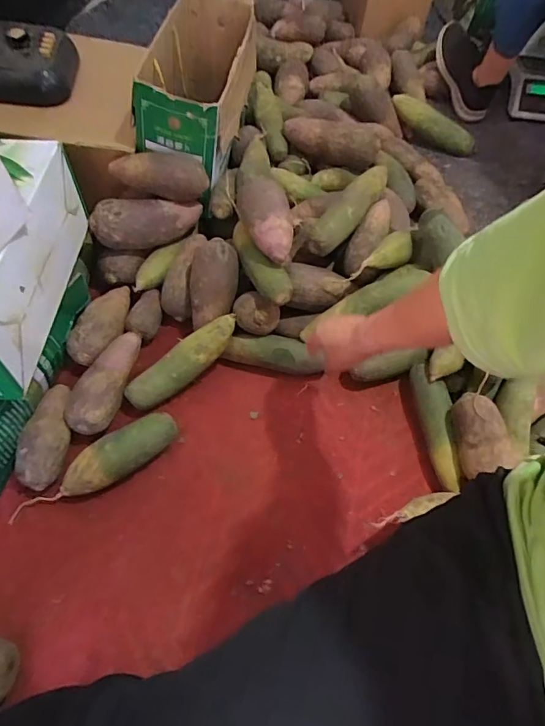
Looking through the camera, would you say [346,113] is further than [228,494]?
Yes

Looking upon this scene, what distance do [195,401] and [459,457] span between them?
0.40 meters

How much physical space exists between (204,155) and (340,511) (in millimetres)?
629

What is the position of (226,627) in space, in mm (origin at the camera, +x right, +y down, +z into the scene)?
(-59, 337, 578)

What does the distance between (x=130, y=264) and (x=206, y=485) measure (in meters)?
0.42

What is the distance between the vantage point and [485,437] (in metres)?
0.62

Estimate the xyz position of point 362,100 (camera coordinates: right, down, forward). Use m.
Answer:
(0.206, -0.605, 1.045)

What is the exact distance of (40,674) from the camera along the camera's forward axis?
526 millimetres

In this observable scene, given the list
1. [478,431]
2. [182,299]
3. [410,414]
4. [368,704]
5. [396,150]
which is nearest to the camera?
[368,704]

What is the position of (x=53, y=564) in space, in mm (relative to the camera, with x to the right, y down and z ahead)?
(-290, 267, 602)

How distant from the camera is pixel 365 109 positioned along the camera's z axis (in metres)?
1.06

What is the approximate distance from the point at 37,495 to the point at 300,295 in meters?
0.49

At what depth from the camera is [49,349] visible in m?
0.68

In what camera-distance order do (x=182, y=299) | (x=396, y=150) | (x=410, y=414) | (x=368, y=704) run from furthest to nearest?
(x=396, y=150) → (x=182, y=299) → (x=410, y=414) → (x=368, y=704)

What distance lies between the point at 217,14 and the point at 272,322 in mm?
683

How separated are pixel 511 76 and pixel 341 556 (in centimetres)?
122.8

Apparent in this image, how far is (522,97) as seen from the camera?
3.928ft

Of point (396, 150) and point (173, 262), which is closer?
point (173, 262)

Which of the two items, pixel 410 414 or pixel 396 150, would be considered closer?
pixel 410 414

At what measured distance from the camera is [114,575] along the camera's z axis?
1.977 feet

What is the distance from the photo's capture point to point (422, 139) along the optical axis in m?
1.10

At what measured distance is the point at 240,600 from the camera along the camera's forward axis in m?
0.59

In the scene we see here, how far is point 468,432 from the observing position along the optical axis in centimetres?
62.7
